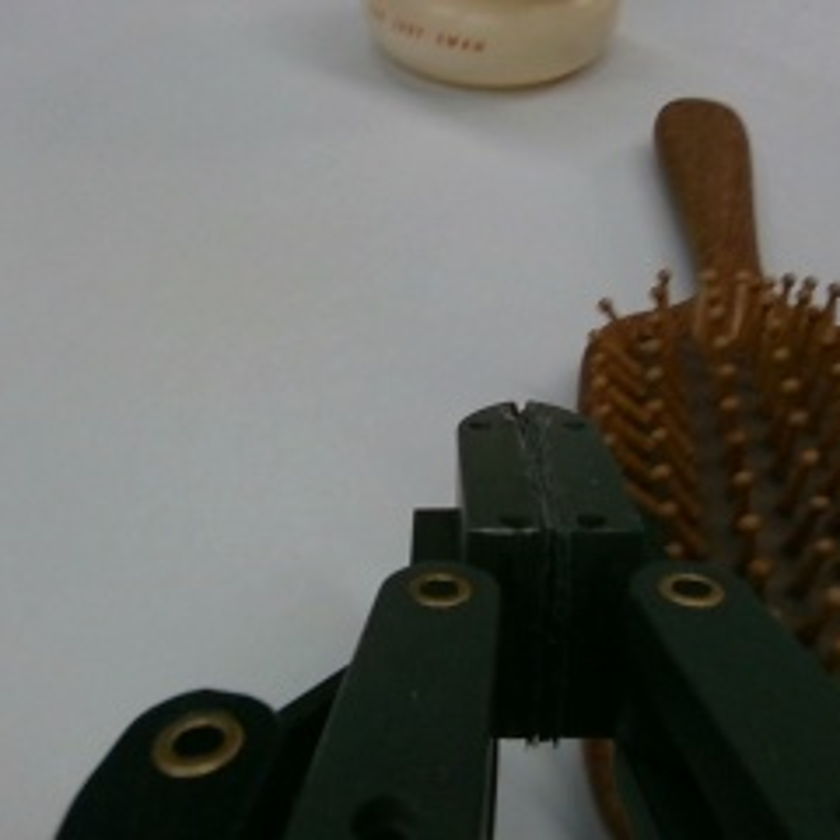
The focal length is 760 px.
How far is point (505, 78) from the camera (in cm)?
28.3
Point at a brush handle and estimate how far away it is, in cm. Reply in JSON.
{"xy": [701, 148], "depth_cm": 24.0}
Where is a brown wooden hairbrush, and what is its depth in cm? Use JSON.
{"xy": [827, 463], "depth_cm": 12.5}
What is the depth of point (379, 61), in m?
0.310
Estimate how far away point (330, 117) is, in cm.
28.0
